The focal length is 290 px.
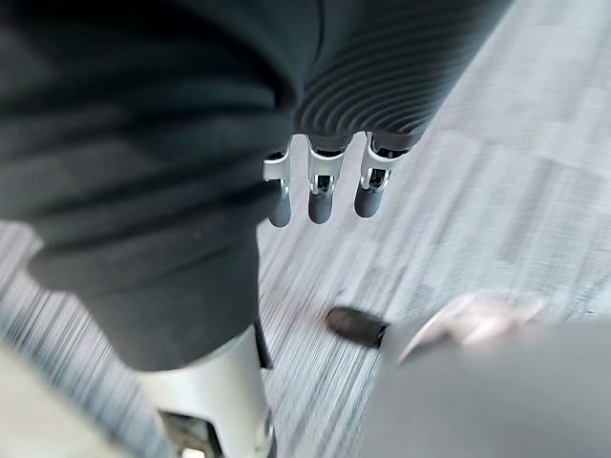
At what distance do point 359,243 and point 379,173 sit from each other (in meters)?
0.435

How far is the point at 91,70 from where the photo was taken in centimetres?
3.7

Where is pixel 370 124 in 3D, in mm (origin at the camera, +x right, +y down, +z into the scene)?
(23, -37, 91)

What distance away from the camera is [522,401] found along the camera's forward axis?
0.134 m

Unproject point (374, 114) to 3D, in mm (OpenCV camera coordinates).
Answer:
(23, -38, 86)

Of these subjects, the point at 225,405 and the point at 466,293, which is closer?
the point at 225,405

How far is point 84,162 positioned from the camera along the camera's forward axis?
0.137ft

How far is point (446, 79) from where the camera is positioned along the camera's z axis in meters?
0.075

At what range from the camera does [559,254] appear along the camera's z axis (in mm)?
501

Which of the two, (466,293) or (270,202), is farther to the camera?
(466,293)

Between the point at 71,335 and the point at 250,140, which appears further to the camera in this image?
the point at 71,335

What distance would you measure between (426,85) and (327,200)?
0.370ft

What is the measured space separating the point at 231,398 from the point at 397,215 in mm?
551

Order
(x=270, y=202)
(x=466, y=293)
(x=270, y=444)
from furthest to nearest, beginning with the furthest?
(x=466, y=293) → (x=270, y=444) → (x=270, y=202)

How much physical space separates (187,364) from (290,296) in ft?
1.747

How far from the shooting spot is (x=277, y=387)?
1.846 ft

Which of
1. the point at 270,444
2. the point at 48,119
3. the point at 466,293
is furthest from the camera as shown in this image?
the point at 466,293

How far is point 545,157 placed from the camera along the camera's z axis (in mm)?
527

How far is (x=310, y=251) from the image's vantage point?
1.948 ft

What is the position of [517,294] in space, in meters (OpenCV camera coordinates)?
(0.384, 0.093, 0.505)

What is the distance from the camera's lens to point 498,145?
0.548m

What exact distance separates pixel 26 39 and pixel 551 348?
0.217m

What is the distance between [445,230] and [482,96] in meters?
0.280
